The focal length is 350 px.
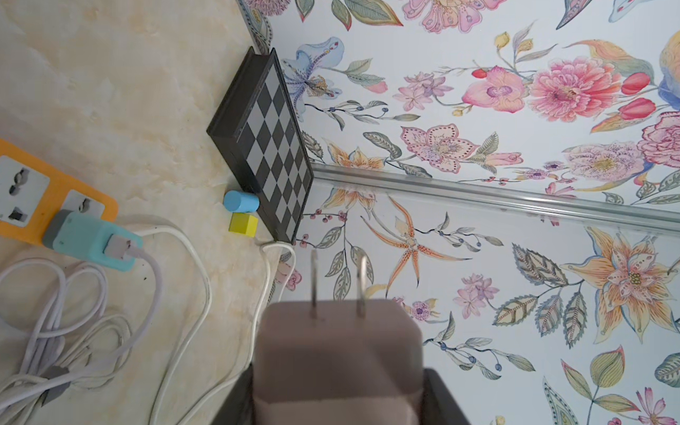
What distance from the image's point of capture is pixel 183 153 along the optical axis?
0.41m

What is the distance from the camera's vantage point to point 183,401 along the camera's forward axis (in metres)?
0.50

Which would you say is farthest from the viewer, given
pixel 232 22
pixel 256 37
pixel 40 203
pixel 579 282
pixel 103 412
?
pixel 579 282

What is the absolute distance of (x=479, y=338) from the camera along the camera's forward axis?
729 mm

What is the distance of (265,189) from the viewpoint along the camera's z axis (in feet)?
1.82

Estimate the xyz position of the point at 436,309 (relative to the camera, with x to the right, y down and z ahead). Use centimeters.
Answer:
(20.3, 18.9, 76.2)

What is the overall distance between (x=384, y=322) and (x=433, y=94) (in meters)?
0.56

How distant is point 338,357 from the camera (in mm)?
83

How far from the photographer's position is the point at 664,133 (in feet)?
1.81

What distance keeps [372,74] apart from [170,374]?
1.619 ft

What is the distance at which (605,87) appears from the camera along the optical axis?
500 millimetres

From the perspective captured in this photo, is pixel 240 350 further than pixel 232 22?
Yes

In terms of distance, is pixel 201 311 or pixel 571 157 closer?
pixel 201 311

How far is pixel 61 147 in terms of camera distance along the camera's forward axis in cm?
27.4

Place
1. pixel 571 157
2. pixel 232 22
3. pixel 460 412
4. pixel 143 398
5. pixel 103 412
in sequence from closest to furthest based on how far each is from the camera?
1. pixel 460 412
2. pixel 103 412
3. pixel 143 398
4. pixel 232 22
5. pixel 571 157

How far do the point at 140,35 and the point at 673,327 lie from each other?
969mm

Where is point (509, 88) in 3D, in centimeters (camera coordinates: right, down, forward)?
(26.3, -18.1, 53.9)

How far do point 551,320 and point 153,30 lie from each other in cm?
80.4

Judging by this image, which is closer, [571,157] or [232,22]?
[232,22]

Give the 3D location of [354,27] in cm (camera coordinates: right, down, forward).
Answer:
(2.1, -25.2, 49.9)

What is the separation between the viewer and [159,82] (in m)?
0.35

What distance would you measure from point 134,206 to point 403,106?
457mm

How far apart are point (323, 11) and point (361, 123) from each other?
24.9 cm
